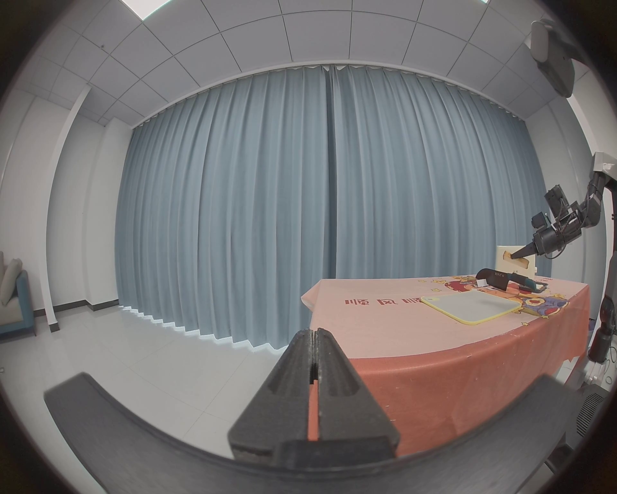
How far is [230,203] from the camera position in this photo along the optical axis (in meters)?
1.316

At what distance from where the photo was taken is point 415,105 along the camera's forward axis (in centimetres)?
116.0

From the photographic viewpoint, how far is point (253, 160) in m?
1.294

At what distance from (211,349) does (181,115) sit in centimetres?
256.3

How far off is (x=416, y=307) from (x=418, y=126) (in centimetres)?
168.4

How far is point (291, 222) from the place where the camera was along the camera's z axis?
4.205 feet

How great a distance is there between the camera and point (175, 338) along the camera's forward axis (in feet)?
3.883

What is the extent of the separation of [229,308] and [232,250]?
0.502 m

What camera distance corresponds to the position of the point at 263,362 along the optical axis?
1.078m

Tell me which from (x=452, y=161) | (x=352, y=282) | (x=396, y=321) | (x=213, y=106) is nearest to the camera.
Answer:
(x=396, y=321)

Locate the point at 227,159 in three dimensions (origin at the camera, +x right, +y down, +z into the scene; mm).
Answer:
(-738, -792, 1342)

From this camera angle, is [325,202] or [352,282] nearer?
[352,282]

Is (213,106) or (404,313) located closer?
(404,313)

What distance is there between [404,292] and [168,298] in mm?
2016

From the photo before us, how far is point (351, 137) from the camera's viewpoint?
1244 mm

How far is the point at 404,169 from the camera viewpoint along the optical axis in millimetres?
1196

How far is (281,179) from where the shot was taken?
1274 mm

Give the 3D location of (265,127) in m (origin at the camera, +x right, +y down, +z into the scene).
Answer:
(-0.380, -1.065, 1.305)

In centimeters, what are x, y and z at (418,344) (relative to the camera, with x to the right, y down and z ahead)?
(17.2, 15.4, 20.8)

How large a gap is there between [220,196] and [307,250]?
0.895 metres

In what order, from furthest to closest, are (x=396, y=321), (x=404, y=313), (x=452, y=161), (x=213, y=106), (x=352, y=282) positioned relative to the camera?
(x=213, y=106) → (x=452, y=161) → (x=352, y=282) → (x=404, y=313) → (x=396, y=321)

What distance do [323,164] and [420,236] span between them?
3.116 feet

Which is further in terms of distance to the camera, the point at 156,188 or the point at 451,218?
the point at 156,188
